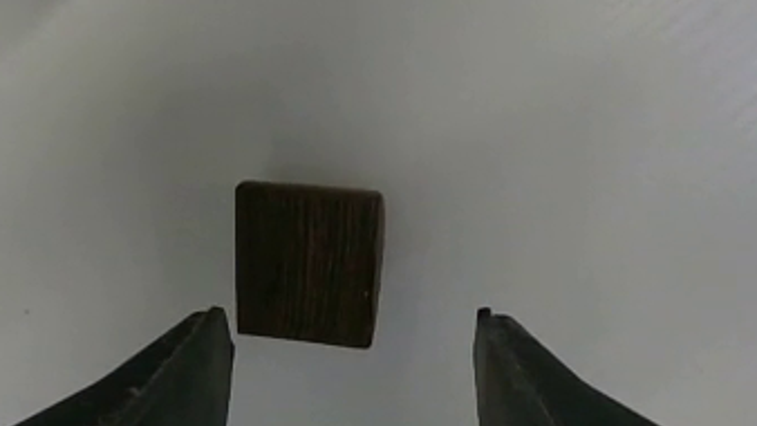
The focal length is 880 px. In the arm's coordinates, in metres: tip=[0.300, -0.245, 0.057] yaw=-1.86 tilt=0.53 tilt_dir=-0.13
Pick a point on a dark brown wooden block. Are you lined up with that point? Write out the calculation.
Dark brown wooden block: at (305, 241)
Where the gripper would land: (369, 253)
Gap right in the image ≈ -0.013 m
Gap up in the image ≈ 0.002 m
Image right, in the arm's axes = (cos(yaw), sin(yaw)) = (cos(-1.86), sin(-1.86)) = (-0.285, -0.958)
Image up, in the arm's axes = (-sin(yaw), cos(yaw)) = (0.958, -0.285)
Move = gap right · image right + gap up · image up = -0.013 · (-0.285, -0.958) + 0.002 · (0.958, -0.285) = (0.006, 0.012) m
New position = tip + move = (0.300, -0.245) + (0.006, 0.012) = (0.306, -0.233) m
Distance to move = √(0.006² + 0.012²) = 0.013 m
Lined up (within 0.02 m)? 0.013 < 0.02, so yes
